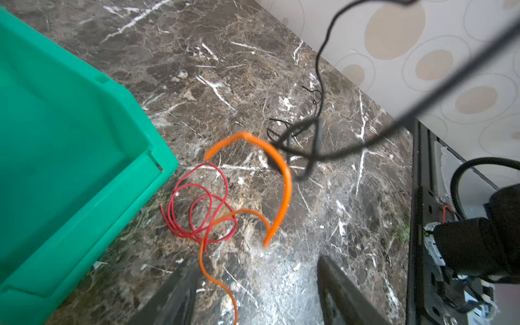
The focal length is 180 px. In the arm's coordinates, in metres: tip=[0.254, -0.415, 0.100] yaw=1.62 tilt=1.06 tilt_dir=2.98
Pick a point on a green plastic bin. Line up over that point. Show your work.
Green plastic bin: at (87, 159)
Where the gripper would land: (222, 274)
Gap right in the image: about -0.130 m
Gap up in the image: about 0.083 m
Image right, in the arm's axes = (cos(yaw), sin(yaw)) = (cos(1.62), sin(1.62)) = (-0.049, 0.999)
Image up, in the arm's axes = (-sin(yaw), cos(yaw)) = (-0.999, -0.049)
Move = gap right * image right + gap up * image up = -0.130 * (-0.049, 0.999) + 0.083 * (-0.999, -0.049) = (-0.077, -0.134) m
Goal = tip + move = (0.254, -0.415) + (-0.077, -0.134) = (0.177, -0.549) m
Distance to move = sqrt((-0.077)^2 + (-0.134)^2) = 0.155 m
Lined up before the move (within 0.02 m)? 0.155 >= 0.02, so no
